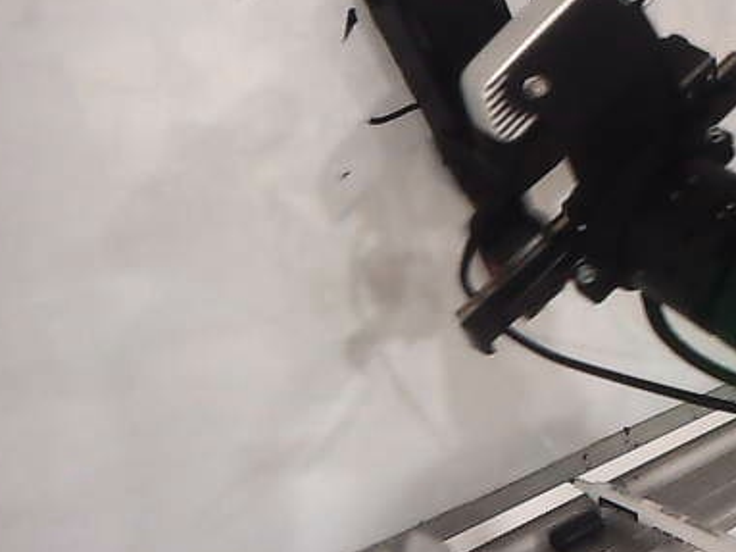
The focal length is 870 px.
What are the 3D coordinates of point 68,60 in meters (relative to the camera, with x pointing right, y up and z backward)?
(-0.105, 0.077, -0.324)

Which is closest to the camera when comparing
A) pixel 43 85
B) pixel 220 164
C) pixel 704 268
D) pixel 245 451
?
pixel 704 268

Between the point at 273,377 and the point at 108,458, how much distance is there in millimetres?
75

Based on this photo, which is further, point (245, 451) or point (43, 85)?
point (245, 451)

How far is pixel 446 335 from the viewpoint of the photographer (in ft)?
1.496

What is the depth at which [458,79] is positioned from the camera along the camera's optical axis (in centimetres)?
36.3

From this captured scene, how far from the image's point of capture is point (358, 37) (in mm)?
371

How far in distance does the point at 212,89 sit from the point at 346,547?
254 mm

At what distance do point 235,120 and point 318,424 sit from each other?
6.21 inches

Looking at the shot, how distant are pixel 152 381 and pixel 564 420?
0.839 feet

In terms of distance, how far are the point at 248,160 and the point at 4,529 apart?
0.177m

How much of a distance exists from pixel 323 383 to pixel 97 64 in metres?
0.180

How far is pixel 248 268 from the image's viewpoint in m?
0.387

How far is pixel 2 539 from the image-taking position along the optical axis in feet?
1.246

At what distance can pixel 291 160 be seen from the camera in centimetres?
37.8

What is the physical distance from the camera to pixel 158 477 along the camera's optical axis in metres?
0.404

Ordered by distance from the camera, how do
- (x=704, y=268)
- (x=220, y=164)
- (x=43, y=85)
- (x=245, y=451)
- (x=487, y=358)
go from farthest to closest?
(x=487, y=358), (x=245, y=451), (x=220, y=164), (x=43, y=85), (x=704, y=268)

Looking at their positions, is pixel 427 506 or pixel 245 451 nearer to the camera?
pixel 245 451

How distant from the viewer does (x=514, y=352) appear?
1.590 feet

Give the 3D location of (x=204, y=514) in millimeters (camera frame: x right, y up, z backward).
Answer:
(-74, -110, -423)

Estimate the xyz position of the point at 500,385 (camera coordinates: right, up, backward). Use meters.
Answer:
(0.074, -0.062, -0.489)

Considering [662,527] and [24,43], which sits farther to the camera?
[662,527]

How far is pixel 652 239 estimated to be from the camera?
0.299 metres
